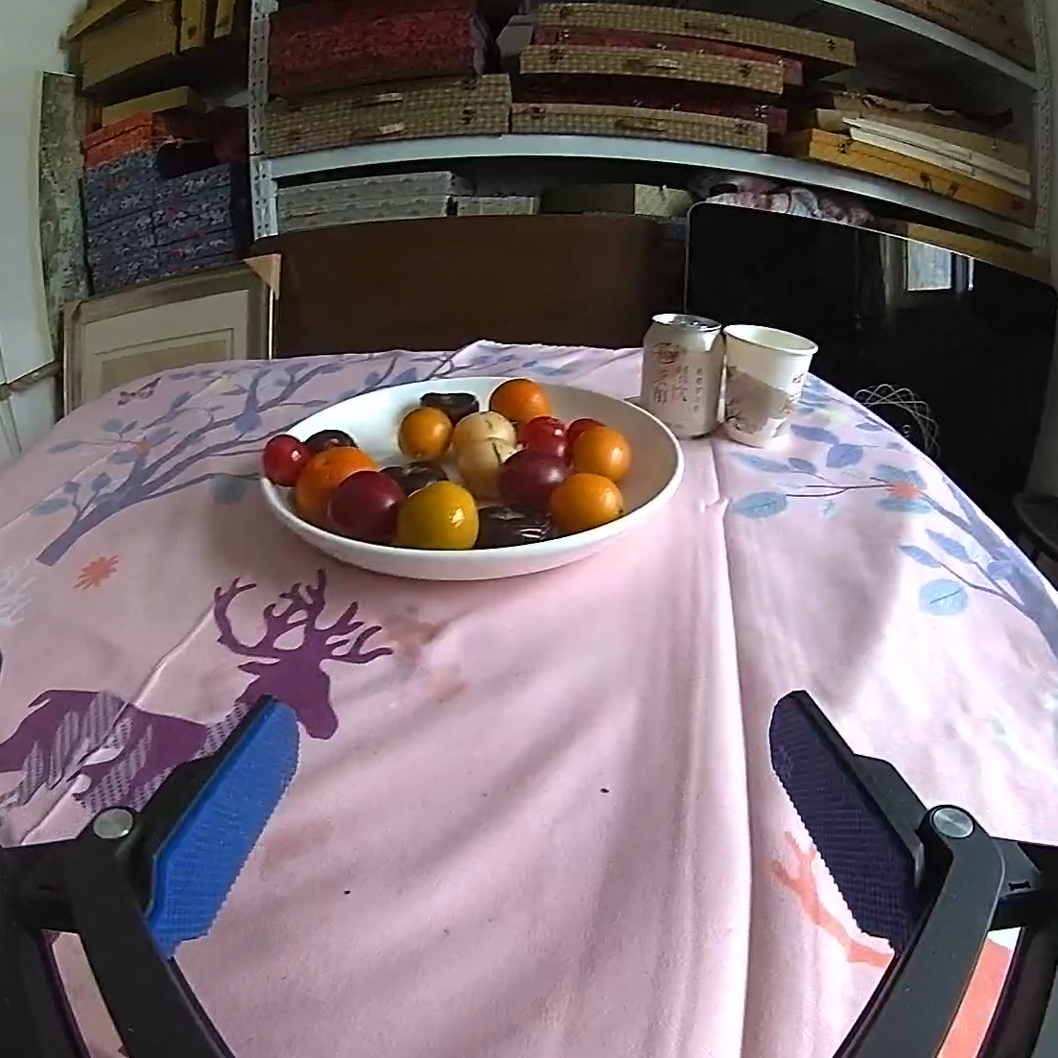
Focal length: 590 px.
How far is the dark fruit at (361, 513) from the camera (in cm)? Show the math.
True span ≈ 3.4 cm
Opposite edges: (354, 538), (375, 472)
Span in the image = √((375 - 354)² + (538 - 472)²) = 69 px
Depth = focal length × true span / span in the image = 590 × 3.4 / 69 = 29.1 cm
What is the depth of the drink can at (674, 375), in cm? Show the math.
True span ≈ 6.1 cm
Opposite edges: (643, 374), (722, 377)
Span in the image = √((722 - 643)² + (377 - 374)²) = 79 px
Depth = focal length × true span / span in the image = 590 × 6.1 / 79 = 45.6 cm
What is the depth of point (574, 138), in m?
1.00
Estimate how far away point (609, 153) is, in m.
1.02
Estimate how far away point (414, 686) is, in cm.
23.4
